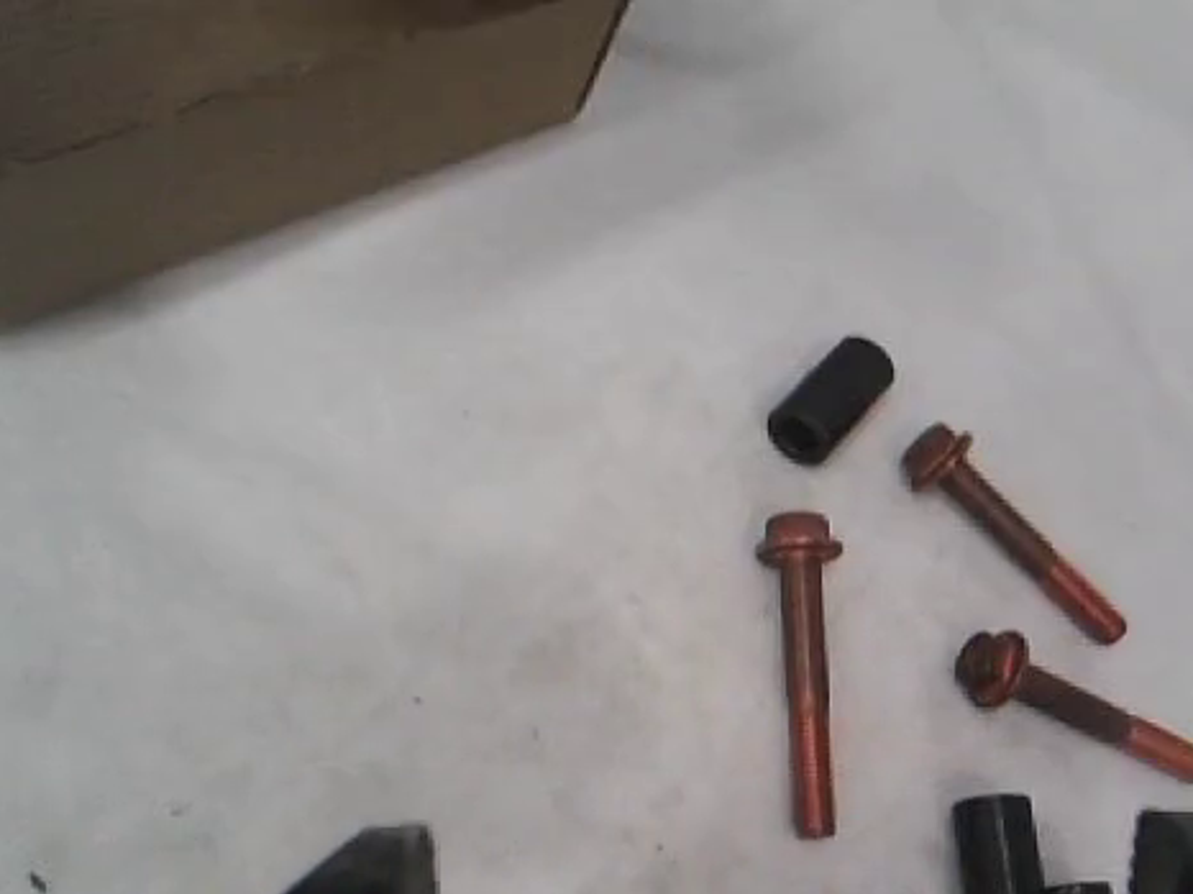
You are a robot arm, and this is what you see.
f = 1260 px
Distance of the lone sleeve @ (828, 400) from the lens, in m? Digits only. 0.307
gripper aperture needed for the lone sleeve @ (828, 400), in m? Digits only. 0.018
